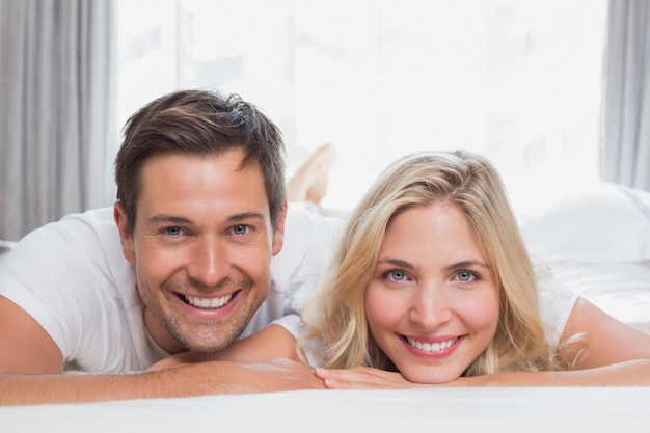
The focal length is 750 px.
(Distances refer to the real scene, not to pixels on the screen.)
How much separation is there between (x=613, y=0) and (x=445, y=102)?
3.72 ft

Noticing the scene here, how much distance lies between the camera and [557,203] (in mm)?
2820

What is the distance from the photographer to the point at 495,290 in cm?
149

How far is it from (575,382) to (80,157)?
12.8 ft

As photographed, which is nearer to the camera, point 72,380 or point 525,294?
point 72,380

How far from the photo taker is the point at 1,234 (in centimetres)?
468

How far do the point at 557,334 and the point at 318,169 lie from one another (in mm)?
2155

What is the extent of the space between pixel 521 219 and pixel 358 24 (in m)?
2.21

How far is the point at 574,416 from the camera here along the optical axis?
1.00 meters

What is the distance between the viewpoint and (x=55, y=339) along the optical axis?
1621 mm

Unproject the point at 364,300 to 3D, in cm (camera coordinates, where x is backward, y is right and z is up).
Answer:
(-158, 8, -18)

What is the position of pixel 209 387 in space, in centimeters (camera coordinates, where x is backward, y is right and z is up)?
(-117, -18, -27)

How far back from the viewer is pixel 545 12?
468cm

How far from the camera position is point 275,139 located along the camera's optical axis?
1745 mm

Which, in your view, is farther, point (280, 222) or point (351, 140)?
point (351, 140)

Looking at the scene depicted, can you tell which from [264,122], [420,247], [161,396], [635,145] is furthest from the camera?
[635,145]

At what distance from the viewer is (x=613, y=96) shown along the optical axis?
4.48 m

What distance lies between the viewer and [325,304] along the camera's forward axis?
166 cm

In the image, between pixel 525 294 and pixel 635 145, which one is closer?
pixel 525 294

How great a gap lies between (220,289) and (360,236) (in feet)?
1.06

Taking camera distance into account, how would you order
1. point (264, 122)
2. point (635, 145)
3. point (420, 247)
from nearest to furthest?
1. point (420, 247)
2. point (264, 122)
3. point (635, 145)

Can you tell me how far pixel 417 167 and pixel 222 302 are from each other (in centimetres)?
51

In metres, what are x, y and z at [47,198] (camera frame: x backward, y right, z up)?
(-4.64, -1.71, 0.11)
